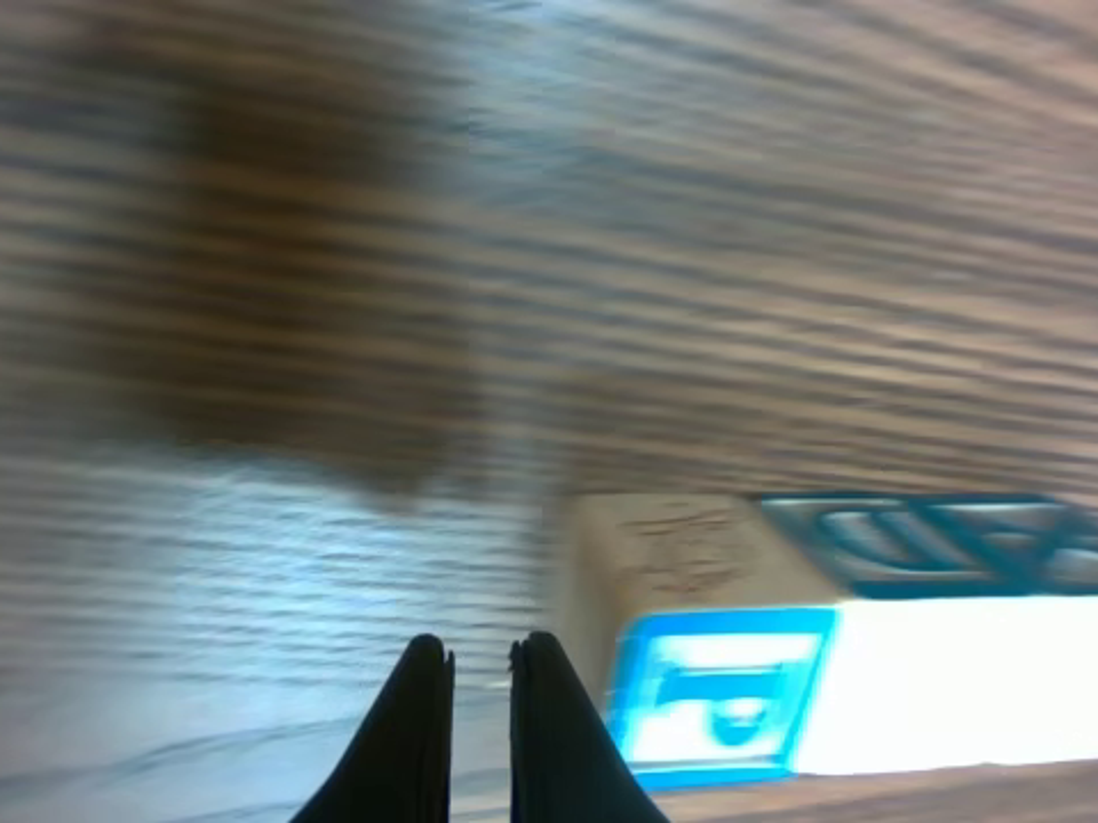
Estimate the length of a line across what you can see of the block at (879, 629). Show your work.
True size ~ 4.3 cm
Endpoints: (878, 494), (881, 770)
Apparent size = sqrt((881 - 878)**2 + (770 - 494)**2) = 276 px
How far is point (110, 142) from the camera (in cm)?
8.8
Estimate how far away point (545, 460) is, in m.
0.114
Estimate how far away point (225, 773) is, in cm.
12.7
